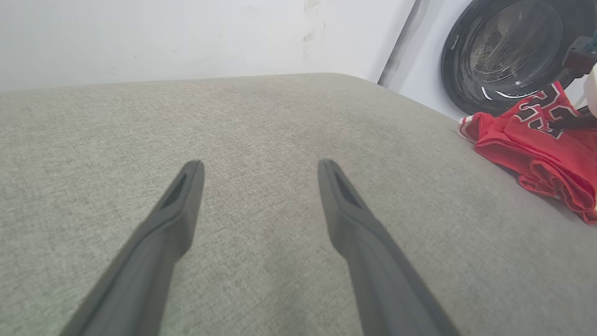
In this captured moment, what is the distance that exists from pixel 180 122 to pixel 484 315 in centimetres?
25.6

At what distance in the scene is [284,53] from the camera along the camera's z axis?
2.358 feet

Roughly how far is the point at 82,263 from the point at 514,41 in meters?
1.08

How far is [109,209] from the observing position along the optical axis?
152 millimetres

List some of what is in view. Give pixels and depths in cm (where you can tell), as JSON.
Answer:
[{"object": "garment", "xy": [543, 152]}, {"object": "dark round door", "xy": [519, 40], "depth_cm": 82.7}]

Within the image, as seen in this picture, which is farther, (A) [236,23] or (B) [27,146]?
(A) [236,23]

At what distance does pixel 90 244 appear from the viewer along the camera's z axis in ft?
0.43

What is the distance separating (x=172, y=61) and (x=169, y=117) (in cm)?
32.4

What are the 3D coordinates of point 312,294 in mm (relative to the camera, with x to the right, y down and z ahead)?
(7, 63, 151)

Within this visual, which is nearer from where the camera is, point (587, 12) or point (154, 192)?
point (154, 192)

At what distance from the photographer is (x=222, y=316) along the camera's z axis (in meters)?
0.13

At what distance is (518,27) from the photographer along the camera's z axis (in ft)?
2.66

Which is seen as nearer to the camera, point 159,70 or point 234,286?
point 234,286

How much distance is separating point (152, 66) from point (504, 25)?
36.54 inches

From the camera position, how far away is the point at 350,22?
82.9 centimetres

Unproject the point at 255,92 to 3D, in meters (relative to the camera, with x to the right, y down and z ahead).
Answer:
(-0.054, -0.098, 0.362)

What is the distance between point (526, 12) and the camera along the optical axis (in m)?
0.78

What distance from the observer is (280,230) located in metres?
0.18
